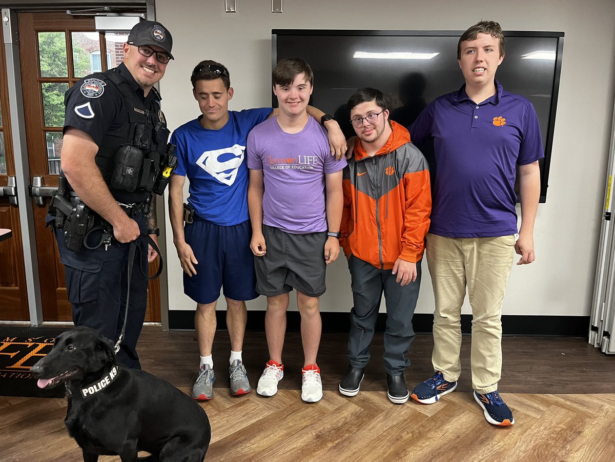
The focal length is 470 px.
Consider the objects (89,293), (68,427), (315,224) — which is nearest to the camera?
(68,427)

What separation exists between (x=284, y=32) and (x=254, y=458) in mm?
2214

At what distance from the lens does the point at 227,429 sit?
6.85 ft

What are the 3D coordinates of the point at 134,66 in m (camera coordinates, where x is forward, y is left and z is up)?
(1.87, 0.69, 0.66)

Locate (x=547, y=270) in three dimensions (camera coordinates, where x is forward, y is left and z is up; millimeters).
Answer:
(3092, -1581, -259)

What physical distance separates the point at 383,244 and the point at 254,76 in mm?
1410

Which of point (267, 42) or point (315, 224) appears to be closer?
point (315, 224)

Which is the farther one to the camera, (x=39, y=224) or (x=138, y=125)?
(x=39, y=224)

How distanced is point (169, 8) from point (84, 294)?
188 centimetres

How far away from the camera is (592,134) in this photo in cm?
292

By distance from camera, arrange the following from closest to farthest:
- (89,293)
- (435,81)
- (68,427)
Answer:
(68,427)
(89,293)
(435,81)

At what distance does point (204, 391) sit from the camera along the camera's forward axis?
2.30 metres

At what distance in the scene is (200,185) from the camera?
2.26 meters

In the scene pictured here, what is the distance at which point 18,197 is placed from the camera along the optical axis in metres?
3.13

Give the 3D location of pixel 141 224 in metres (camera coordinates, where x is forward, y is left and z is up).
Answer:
(2.03, 0.72, 0.03)

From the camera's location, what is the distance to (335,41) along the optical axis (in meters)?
2.72

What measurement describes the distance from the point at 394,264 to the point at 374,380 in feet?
2.35

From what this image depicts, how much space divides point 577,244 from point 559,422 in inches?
52.8

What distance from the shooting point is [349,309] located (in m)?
3.17

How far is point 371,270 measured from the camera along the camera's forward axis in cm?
228

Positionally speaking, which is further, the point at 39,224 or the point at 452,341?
the point at 39,224

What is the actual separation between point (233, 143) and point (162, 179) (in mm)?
388

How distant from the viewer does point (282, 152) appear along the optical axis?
7.02 ft
